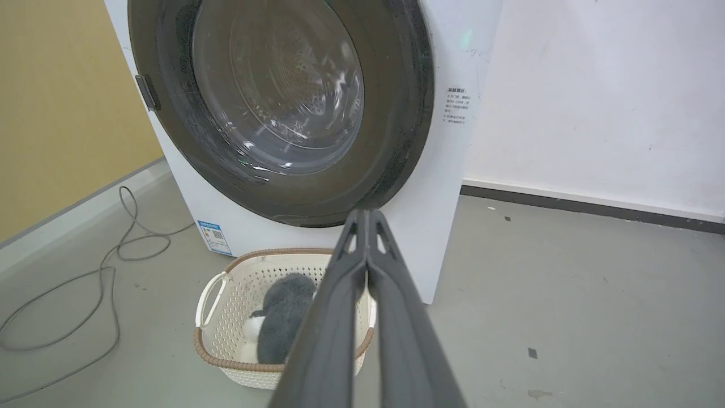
So how far away from us is point (480, 21) in this picture? (in millimetres) Digits only.
Answer: 314
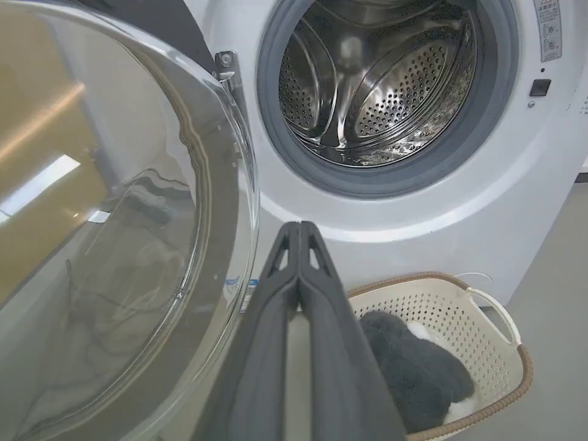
So how far away from us is point (424, 209) in this picture? (in millimetres) Digits only.
Answer: 511
